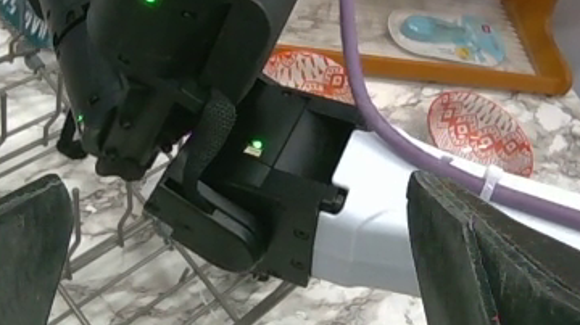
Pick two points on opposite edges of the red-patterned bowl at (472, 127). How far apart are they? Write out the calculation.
Real span ≈ 11.1 cm
Opposite edges: (428, 112), (531, 146)
Apparent span = √((531 - 428)² + (146 - 112)²) = 108 px
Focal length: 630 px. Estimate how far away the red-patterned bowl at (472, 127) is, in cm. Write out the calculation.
Depth = focal length · real span / apparent span = 630 · 11.1 / 108 = 64.8 cm
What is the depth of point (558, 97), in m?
0.812
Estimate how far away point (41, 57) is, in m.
0.541
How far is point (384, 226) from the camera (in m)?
0.249
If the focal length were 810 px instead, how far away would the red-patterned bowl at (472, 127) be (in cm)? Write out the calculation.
Depth = focal length · real span / apparent span = 810 · 11.1 / 108 = 83.2 cm
